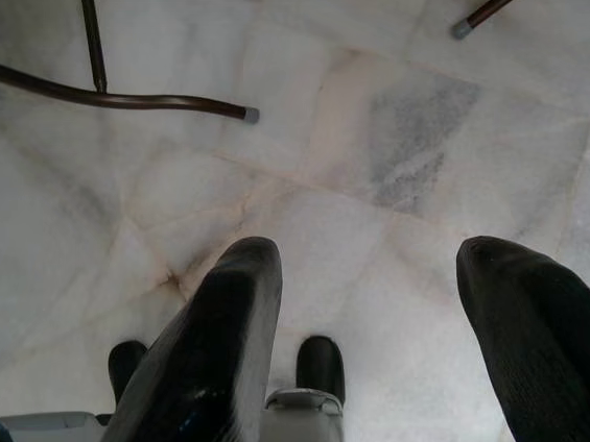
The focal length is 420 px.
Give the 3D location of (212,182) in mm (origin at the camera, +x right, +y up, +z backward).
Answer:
(-140, 65, -723)

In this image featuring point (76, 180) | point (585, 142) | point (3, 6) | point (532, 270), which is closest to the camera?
point (532, 270)

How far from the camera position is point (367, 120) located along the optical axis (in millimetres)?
713

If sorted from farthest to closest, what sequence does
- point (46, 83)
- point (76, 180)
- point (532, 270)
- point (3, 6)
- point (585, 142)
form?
point (3, 6), point (76, 180), point (585, 142), point (46, 83), point (532, 270)

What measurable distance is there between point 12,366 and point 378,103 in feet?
2.480

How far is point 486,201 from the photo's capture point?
0.667 metres

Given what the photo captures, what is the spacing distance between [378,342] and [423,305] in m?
0.090

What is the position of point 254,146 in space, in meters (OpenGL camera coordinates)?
(-0.070, 0.129, -0.727)

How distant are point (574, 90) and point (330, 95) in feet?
1.351

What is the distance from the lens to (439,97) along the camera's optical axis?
70.6 cm

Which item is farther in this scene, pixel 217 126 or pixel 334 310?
pixel 217 126

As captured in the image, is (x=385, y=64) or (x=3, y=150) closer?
(x=385, y=64)

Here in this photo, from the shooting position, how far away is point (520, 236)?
25.66 inches

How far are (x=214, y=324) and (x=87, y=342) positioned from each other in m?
0.740

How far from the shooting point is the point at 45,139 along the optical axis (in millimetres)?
799

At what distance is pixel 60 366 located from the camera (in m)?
0.698

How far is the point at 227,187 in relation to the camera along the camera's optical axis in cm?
71.9

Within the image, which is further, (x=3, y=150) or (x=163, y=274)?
(x=3, y=150)

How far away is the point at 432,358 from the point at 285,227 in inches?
12.09

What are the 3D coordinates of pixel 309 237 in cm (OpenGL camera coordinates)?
(2.4, -2.6, -68.7)

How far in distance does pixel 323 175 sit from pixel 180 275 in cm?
29.0

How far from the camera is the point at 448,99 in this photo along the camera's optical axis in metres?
0.704

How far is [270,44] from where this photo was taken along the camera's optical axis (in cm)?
76.7
